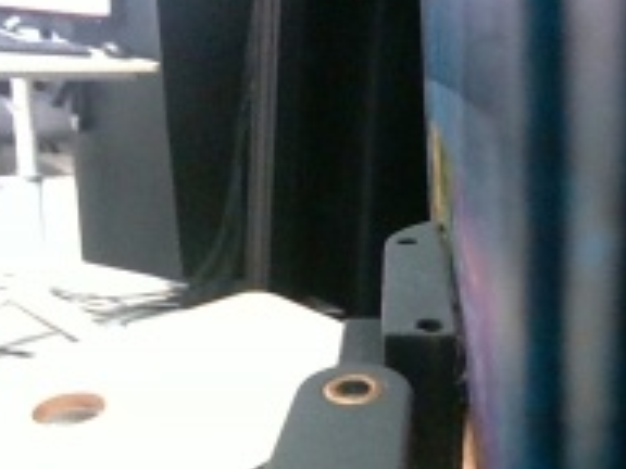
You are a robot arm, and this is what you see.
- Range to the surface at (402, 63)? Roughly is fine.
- Close to 157 centimeters.
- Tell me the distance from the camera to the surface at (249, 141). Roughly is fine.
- That's 173 centimeters.
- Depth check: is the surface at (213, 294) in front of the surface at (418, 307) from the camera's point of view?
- Nope
